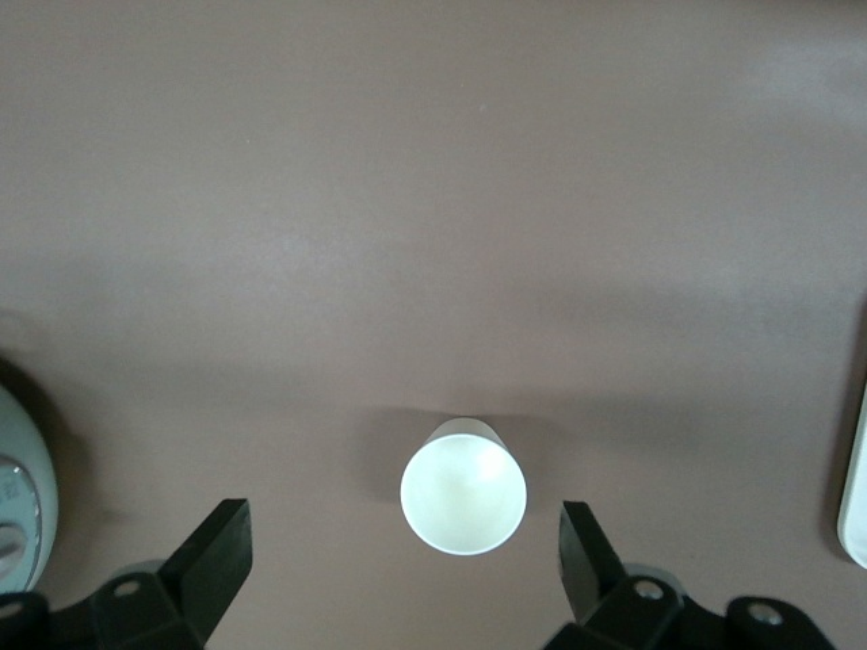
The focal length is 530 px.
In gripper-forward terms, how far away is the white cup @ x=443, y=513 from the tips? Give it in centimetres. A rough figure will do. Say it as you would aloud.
eighteen centimetres
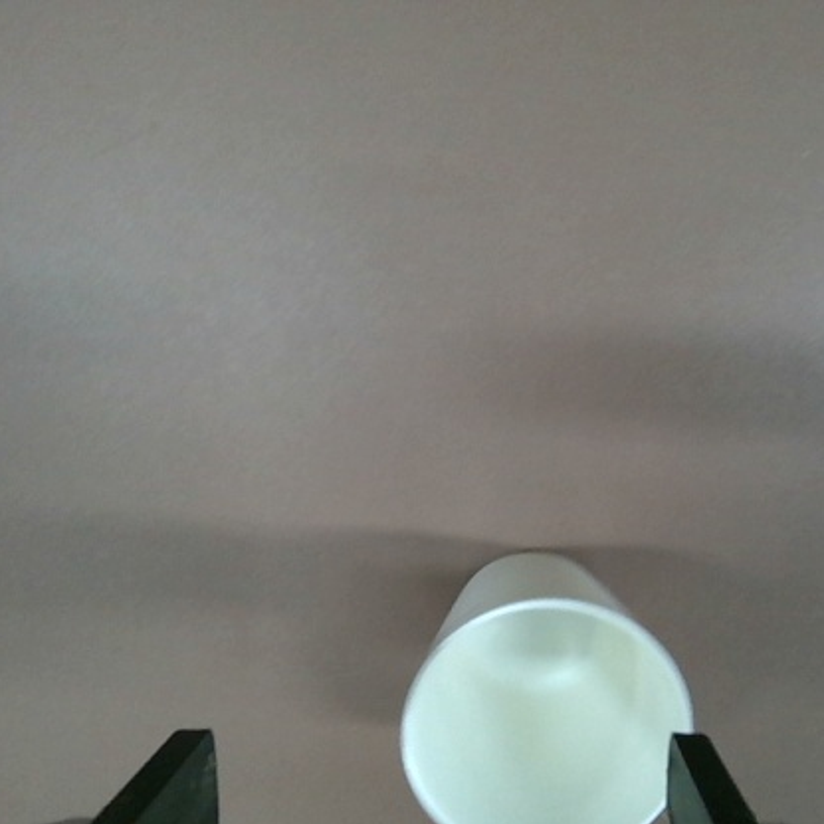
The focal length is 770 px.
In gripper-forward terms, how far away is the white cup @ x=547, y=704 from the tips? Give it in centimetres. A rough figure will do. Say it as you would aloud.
eleven centimetres
